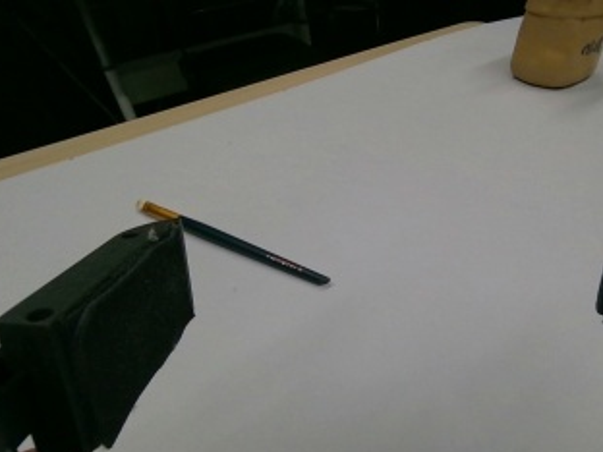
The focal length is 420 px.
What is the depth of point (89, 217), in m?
0.274
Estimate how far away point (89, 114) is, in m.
1.680
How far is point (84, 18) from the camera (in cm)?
129.1
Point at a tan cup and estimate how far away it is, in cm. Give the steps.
Location: (563, 29)
Endpoints: (521, 29), (602, 49)
Size in the image = √((602 − 521)² + (49 − 29)²) = 83 px
True size ≈ 7.4 cm
Distance from the camera = focal length × true size / size in the image = 420 × 7.4 / 83 = 37.4 cm
